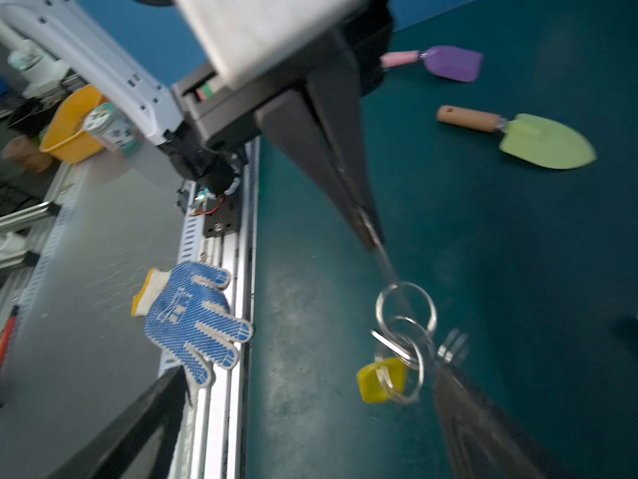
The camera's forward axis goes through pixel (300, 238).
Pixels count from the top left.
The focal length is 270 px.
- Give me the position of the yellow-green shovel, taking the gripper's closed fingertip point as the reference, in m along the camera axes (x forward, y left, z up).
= (0.257, -0.303, 0.147)
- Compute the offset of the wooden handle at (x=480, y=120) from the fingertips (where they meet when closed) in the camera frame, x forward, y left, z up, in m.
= (0.291, -0.247, 0.184)
